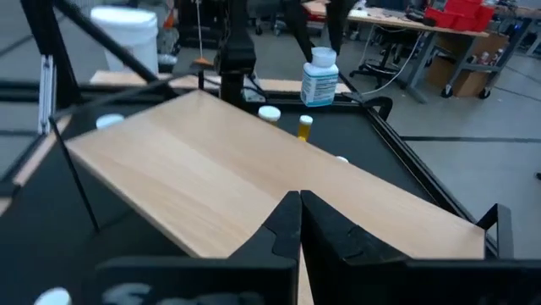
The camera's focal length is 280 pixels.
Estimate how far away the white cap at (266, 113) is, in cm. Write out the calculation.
True size: about 4.5 cm
Endpoints: (258, 113), (280, 113)
Size in pixels = 280 - 258 = 22 px
Distance from the camera = focal length * true size / size in pixels = 280 * 4.5 / 22 = 57.3 cm
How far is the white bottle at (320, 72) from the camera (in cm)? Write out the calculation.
True size: about 8.8 cm
Endpoints: (317, 106), (323, 47)
Size in pixels = sqrt((323 - 317)^2 + (106 - 47)^2) = 59 px
Distance from the camera = focal length * true size / size in pixels = 280 * 8.8 / 59 = 41.8 cm
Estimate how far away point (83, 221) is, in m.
0.382
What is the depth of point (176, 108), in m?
0.371
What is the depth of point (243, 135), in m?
0.345
